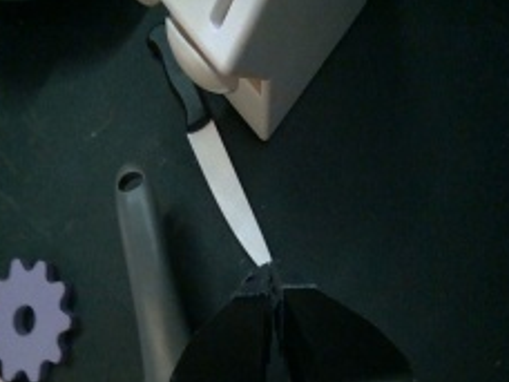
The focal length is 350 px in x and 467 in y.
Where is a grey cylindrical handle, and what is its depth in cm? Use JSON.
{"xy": [164, 331], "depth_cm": 17.3}
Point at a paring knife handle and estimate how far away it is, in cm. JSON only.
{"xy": [197, 112], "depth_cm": 20.5}
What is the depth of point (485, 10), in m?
0.209
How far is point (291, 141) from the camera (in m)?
0.205
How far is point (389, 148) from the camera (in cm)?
20.2
